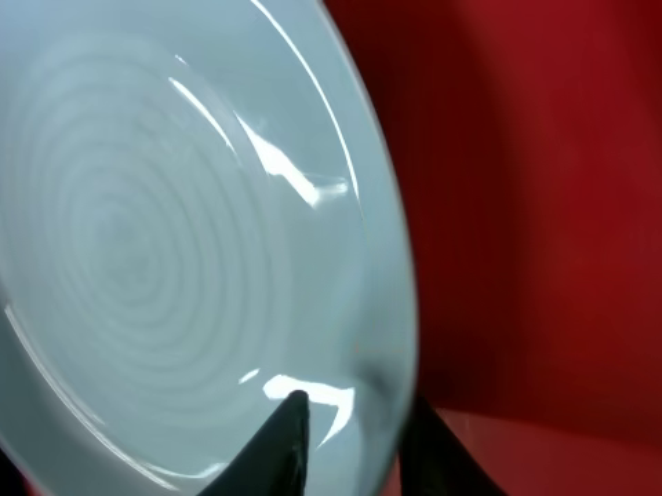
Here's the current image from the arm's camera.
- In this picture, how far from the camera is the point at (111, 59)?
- about 11.4 cm
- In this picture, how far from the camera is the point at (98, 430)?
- about 16.3 cm
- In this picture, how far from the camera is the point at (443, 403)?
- about 9.9 cm
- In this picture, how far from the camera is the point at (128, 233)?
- about 13.0 cm
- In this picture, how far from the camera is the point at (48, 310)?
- about 16.1 cm
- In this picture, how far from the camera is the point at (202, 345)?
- about 12.7 cm
